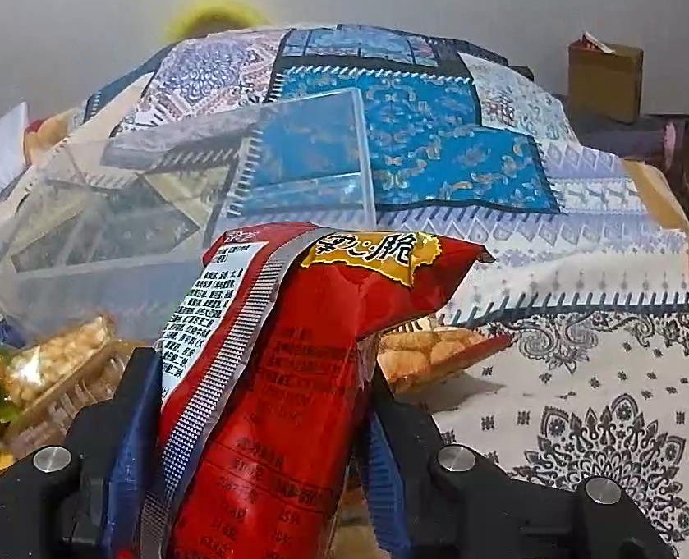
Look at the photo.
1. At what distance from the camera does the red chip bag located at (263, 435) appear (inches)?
Around 3.5 inches.
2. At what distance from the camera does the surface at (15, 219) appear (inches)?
Around 17.0 inches.
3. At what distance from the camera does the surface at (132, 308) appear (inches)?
Around 11.0 inches.
